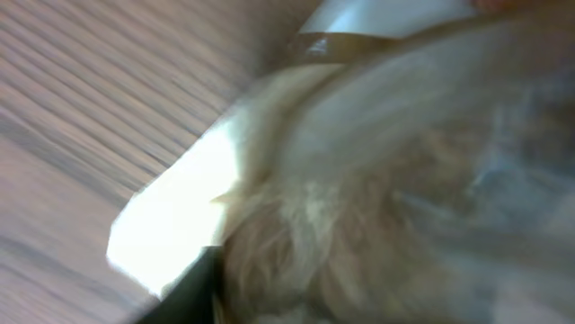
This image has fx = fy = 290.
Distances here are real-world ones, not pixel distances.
[INFO] Euclidean distance pixel (157,122) to pixel (290,73): 5.3 cm
[INFO] range to pixel (249,36): 9.4 cm
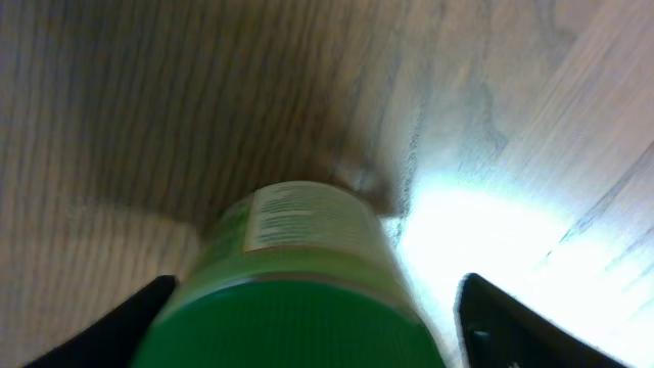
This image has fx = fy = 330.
[INFO] Euclidean distance pixel (548,93) to pixel (332,86): 7.2 cm
[INFO] range to pixel (626,267): 13.1 cm
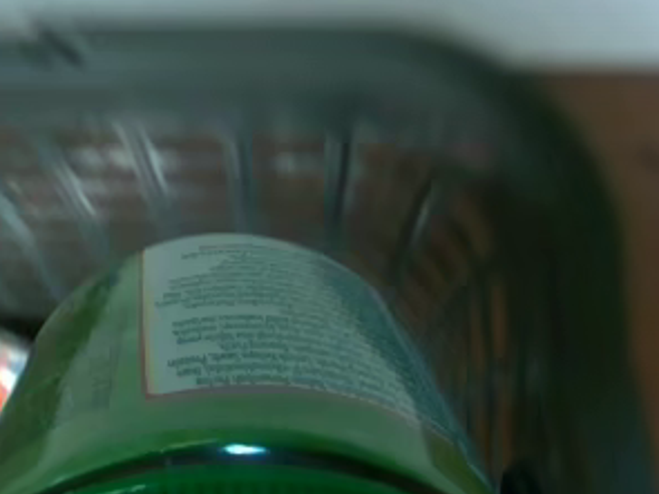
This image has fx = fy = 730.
[INFO] Euclidean distance pixel (365,106) to pixel (459,32): 34.9 cm
[INFO] range to pixel (412,23): 52.6 cm
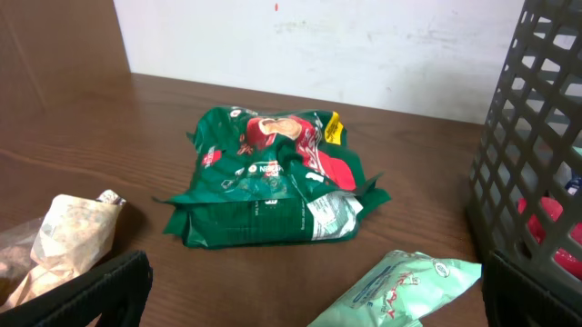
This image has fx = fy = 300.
[INFO] Euclidean distance pixel (338,171) to pixel (267,115): 11.0 cm
[INFO] range to pixel (338,171): 36.3 cm
